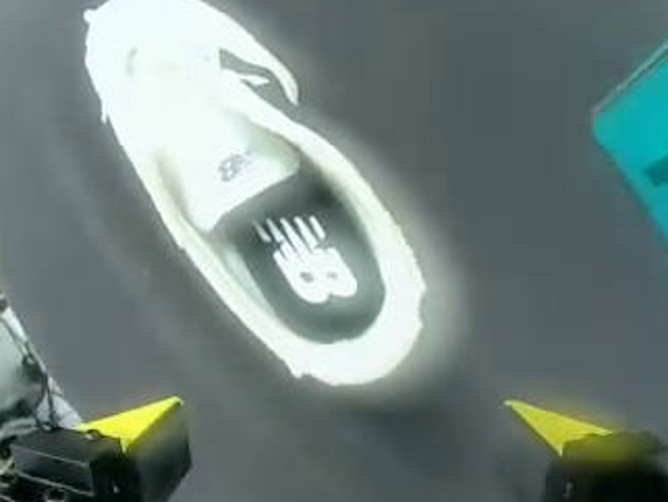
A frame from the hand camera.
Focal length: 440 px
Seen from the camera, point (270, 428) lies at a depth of 25.1 cm.
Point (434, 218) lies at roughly 26.2 cm from the camera.
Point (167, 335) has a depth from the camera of 25.9 cm.
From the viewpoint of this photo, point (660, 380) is 24.3 cm away.
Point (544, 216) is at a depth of 26.0 cm.
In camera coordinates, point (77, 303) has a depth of 26.3 cm.
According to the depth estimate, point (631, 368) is 24.6 cm from the camera.
